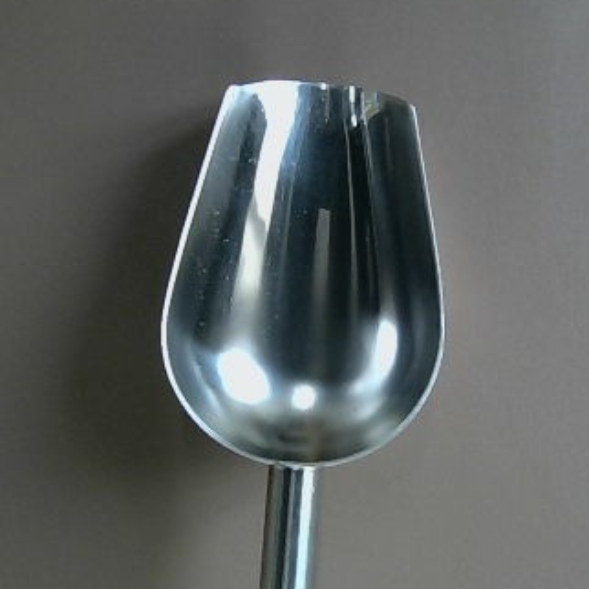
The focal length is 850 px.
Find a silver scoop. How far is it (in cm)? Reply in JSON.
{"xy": [297, 333], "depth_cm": 28.8}
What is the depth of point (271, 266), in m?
0.292
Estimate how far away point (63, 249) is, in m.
0.328
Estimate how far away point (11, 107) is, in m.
0.325
